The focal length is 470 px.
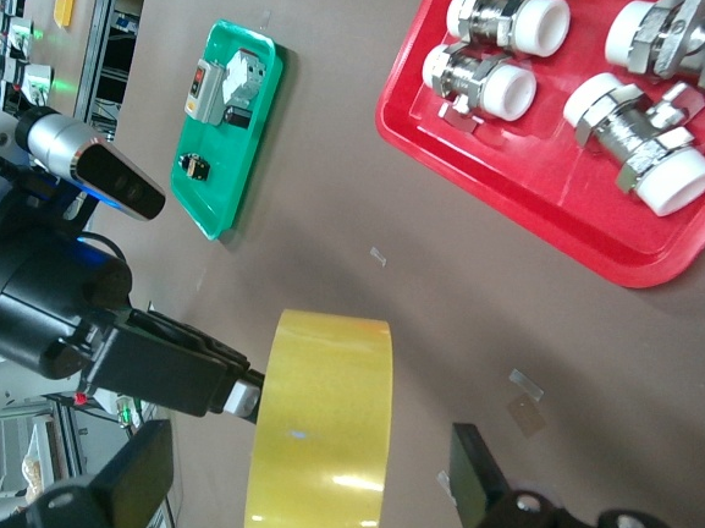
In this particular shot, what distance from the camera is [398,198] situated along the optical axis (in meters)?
0.517

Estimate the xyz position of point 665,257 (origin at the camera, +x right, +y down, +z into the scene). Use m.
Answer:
(0.198, -0.004, 0.298)

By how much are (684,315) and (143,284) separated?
41.99 inches

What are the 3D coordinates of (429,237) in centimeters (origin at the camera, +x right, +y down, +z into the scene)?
(7.8, -2.7, 48.1)

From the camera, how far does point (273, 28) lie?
0.740 m

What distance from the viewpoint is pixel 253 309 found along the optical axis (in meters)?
0.728

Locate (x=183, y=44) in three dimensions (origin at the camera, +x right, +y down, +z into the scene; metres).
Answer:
(-0.370, -0.481, 1.023)

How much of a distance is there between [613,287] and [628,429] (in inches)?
3.99

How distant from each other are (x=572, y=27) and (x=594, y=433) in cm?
32.0

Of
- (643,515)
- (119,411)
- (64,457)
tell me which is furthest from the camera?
(64,457)

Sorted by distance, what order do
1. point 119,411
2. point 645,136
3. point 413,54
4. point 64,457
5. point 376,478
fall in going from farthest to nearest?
point 64,457 → point 119,411 → point 413,54 → point 645,136 → point 376,478

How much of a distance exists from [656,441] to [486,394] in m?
0.132

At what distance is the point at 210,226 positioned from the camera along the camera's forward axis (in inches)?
31.78

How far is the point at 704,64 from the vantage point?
279mm

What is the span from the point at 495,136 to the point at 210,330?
0.599 meters

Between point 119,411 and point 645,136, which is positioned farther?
point 119,411

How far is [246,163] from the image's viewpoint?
742mm

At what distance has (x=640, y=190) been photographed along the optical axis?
301 mm

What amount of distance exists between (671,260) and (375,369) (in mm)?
214

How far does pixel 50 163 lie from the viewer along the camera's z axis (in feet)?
0.918

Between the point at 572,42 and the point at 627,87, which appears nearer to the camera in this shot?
the point at 627,87

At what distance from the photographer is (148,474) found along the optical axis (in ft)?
0.430

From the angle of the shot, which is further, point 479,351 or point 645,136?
point 479,351
